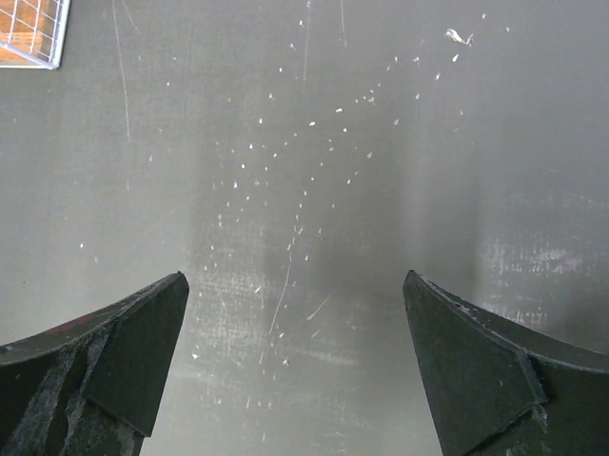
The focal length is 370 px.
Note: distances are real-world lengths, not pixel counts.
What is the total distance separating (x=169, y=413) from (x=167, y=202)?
0.127 meters

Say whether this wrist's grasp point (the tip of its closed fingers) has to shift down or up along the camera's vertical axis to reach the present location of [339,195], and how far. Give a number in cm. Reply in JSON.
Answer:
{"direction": "up", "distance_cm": 3.9}

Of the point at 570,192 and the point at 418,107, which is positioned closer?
the point at 570,192

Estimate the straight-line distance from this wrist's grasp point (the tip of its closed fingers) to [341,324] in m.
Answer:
0.054

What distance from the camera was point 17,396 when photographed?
6.0 cm

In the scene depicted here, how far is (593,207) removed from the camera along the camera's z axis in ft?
0.518

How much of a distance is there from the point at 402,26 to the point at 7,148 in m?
0.291

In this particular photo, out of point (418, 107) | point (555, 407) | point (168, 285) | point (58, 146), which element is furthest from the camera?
point (58, 146)

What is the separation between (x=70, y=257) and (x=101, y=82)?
0.122 m

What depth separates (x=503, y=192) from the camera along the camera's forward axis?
169 millimetres

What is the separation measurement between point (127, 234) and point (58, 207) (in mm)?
65

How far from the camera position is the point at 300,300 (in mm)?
198

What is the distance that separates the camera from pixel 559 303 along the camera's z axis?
16.0 centimetres

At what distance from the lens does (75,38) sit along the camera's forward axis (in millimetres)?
261

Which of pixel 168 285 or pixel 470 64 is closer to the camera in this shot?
pixel 168 285

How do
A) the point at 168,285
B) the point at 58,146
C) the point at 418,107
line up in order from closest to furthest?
the point at 168,285 < the point at 418,107 < the point at 58,146

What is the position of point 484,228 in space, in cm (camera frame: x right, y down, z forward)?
(8.3, -0.1, 17.1)

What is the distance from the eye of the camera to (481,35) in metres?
0.176

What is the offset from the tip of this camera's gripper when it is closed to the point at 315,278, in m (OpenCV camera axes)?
(0.009, 0.005, 0.047)

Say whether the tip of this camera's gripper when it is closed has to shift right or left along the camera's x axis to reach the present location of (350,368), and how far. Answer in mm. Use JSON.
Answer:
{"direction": "right", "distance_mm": 27}

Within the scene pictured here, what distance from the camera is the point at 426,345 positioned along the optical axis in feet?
0.412

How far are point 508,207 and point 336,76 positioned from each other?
10.8 cm

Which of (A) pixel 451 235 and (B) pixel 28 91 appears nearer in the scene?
(A) pixel 451 235

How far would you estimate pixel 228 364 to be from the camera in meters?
0.209

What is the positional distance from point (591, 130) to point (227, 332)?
0.663 feet

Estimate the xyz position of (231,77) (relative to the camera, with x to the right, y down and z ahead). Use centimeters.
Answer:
(-4.3, -9.1, 21.8)

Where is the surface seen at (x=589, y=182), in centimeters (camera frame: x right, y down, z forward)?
(12.3, -2.1, 15.9)
